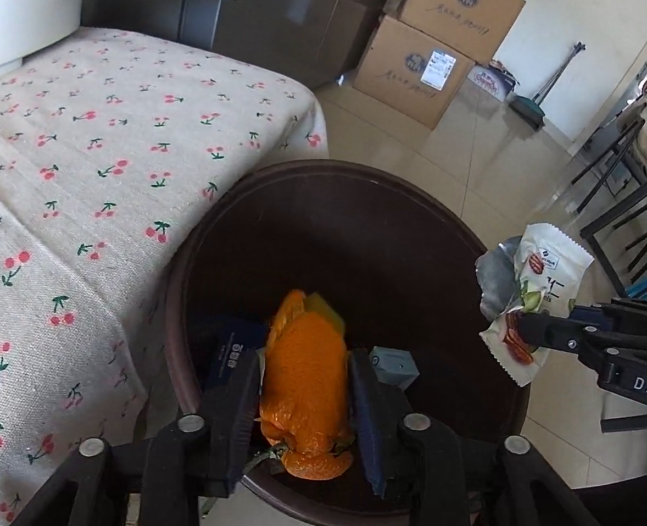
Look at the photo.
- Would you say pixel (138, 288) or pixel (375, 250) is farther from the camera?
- pixel (375, 250)
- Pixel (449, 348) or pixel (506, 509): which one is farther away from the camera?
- pixel (449, 348)
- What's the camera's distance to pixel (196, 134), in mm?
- about 190 mm
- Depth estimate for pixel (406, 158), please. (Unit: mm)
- about 920 mm
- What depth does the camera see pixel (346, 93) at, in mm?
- about 1056 mm
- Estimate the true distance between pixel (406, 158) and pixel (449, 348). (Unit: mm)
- about 727 mm
